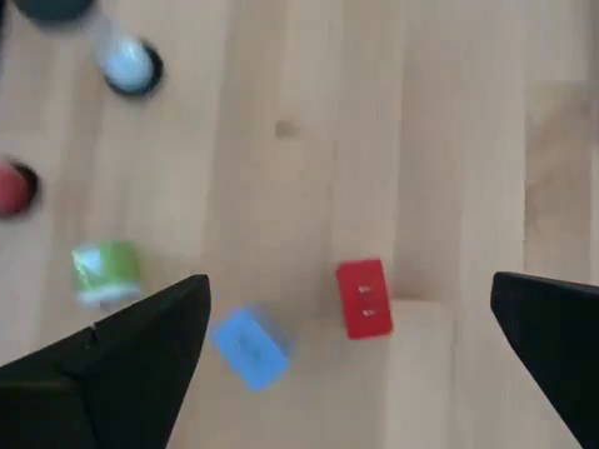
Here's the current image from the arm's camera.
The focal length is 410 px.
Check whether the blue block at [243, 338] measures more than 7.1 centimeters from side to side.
No.

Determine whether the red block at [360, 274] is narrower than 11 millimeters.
No.

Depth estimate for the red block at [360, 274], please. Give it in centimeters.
24.5 centimeters.

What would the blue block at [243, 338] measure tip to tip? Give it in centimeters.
4.5 centimeters.

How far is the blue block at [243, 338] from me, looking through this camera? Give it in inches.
9.5 inches.

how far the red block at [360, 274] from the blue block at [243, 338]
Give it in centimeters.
8.0 centimeters.

